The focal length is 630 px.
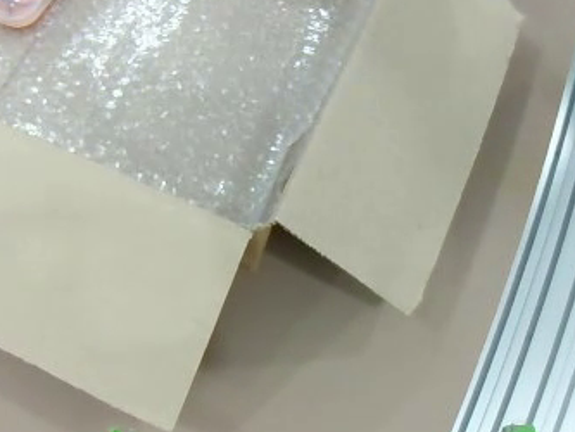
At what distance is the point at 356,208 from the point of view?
330 mm

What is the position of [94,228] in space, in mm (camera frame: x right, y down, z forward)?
(-101, 6, 317)

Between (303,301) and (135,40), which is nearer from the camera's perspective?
(303,301)

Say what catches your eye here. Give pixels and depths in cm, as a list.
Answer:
- cardboard box [2,239]: 32.8 cm

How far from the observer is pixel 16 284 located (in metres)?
0.333

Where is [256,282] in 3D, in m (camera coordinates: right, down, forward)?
(-0.020, 0.043, 0.401)

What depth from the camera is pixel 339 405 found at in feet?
1.260

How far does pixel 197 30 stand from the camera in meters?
0.439

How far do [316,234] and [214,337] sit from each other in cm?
11.9

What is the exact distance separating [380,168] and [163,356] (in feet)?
0.515

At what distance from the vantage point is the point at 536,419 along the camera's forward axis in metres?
0.534

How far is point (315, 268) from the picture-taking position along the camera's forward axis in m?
0.406

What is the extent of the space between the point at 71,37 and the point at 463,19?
0.909 feet

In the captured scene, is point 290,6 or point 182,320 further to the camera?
point 290,6

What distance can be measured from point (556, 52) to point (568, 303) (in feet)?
0.808

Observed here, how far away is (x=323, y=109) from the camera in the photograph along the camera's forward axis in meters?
0.319

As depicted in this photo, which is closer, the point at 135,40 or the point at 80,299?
the point at 80,299

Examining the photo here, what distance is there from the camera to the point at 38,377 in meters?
0.375
